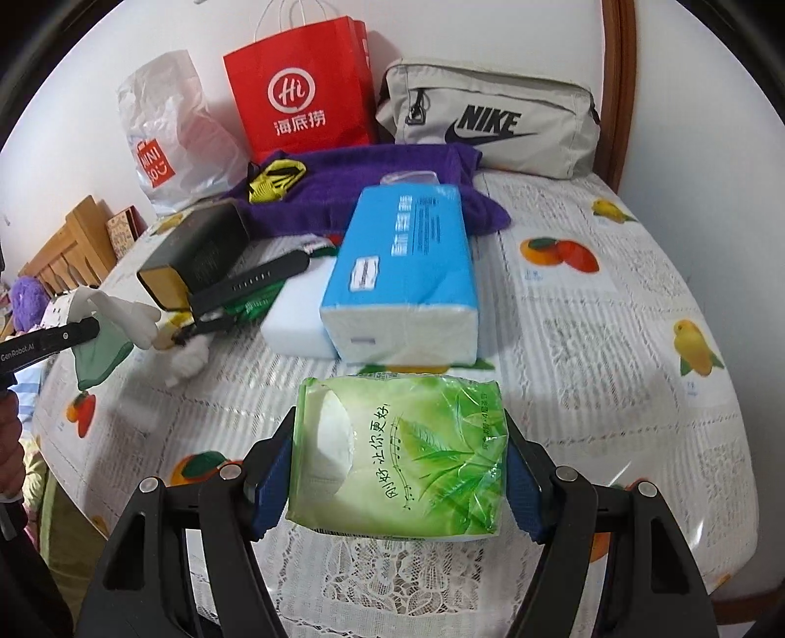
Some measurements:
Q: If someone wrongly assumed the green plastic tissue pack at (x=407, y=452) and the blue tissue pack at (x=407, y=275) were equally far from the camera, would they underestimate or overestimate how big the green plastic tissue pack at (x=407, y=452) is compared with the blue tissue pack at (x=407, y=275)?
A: Overestimate.
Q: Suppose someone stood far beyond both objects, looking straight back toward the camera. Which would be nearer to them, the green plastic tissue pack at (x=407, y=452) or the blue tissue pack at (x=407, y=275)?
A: The blue tissue pack.
